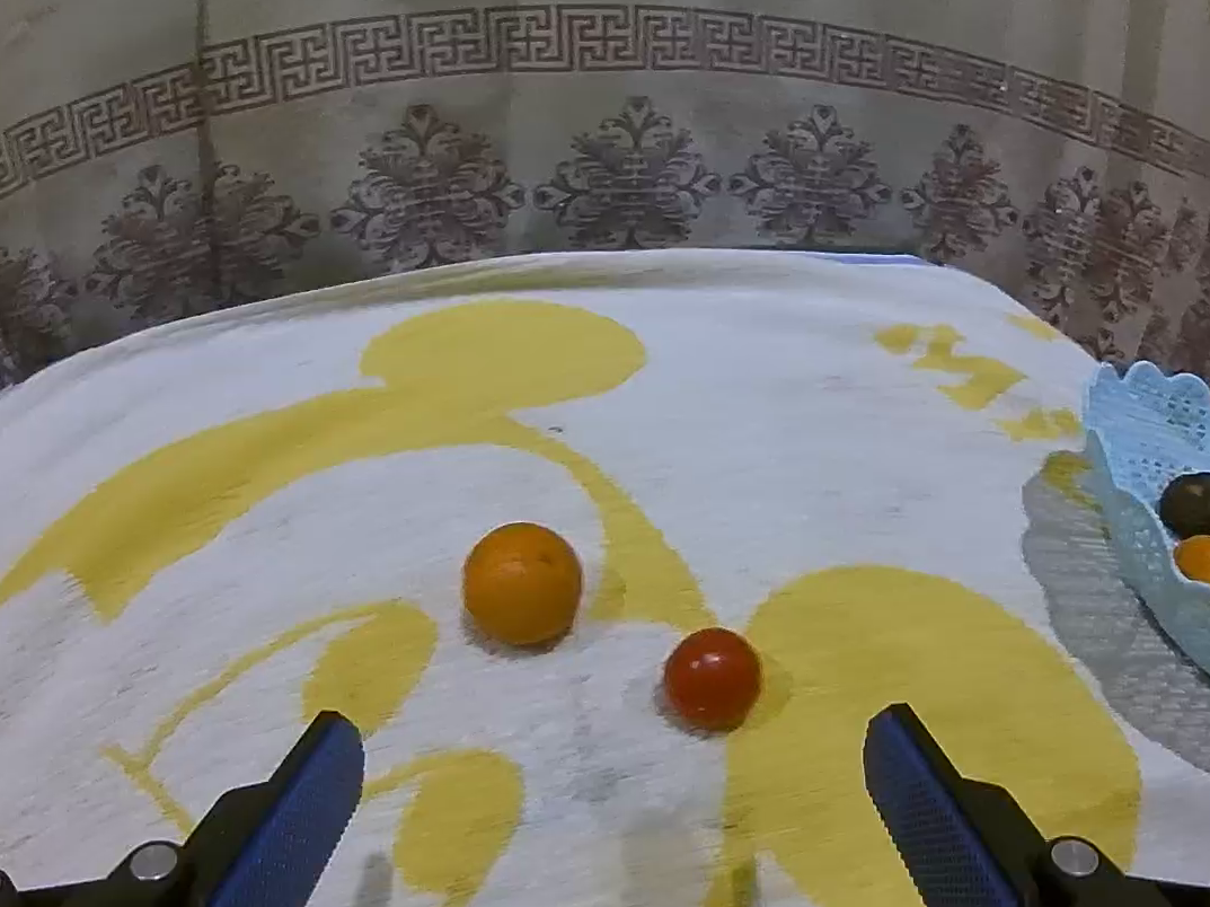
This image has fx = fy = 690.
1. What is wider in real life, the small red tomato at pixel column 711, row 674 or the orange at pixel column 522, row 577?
orange
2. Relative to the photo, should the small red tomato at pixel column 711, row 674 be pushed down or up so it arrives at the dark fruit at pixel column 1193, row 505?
up
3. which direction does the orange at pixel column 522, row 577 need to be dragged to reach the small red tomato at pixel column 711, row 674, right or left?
right
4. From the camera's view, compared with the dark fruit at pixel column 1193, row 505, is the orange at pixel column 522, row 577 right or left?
left
